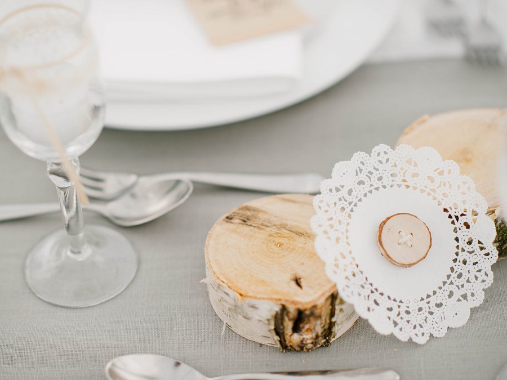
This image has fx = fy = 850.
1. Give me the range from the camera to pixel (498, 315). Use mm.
507 mm
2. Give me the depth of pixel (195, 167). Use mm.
600 mm
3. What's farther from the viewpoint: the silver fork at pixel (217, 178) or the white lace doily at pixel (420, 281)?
the silver fork
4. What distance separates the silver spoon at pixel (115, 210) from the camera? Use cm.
56.8 cm
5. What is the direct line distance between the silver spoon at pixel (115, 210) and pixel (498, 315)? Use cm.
25.2 cm
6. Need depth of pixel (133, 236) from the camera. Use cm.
56.2 cm
